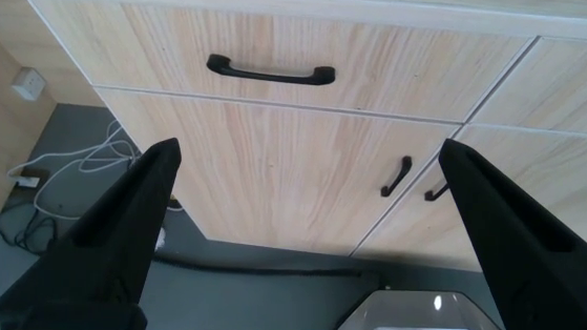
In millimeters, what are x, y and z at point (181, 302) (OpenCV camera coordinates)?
(-322, 392, 989)

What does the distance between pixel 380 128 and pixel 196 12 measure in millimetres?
252

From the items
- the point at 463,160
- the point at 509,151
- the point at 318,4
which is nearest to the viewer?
the point at 463,160

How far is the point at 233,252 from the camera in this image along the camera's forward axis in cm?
105.1

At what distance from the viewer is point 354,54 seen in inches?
12.96

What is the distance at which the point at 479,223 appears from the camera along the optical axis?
0.108 m

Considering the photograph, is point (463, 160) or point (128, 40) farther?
point (128, 40)

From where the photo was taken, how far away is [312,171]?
0.561 metres

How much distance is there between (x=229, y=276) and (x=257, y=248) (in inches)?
4.57

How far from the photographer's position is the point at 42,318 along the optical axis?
0.063m

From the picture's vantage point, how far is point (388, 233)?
0.808 m

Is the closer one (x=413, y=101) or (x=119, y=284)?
(x=119, y=284)

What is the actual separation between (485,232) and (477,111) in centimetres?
32.9

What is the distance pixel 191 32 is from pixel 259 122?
15.3 cm

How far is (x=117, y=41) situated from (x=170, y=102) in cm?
10.0

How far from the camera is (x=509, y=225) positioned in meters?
0.092

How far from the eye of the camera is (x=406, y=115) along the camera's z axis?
0.404 m

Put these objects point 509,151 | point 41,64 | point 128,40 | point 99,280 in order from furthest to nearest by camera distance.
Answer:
point 41,64 > point 509,151 > point 128,40 > point 99,280

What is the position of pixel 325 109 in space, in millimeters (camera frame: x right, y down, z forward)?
(37, -65, 410)

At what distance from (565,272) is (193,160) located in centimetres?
53.2

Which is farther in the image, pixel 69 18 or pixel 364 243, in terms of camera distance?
pixel 364 243

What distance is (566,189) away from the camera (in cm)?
53.3

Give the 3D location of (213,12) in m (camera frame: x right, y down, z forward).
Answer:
(-0.070, -0.133, 0.300)
